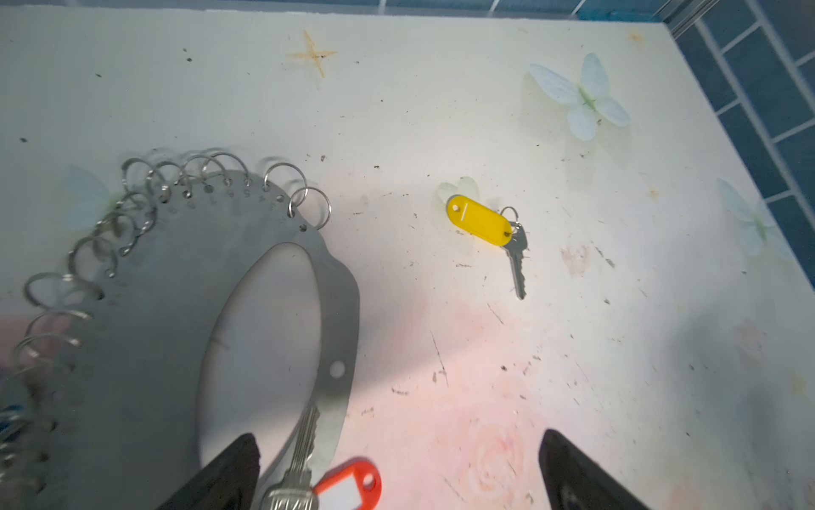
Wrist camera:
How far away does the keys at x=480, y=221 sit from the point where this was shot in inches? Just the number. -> 7.9
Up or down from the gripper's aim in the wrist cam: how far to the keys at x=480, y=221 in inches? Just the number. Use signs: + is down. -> -1.2
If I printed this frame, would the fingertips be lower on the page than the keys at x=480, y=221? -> yes
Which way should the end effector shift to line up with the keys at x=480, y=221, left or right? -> right
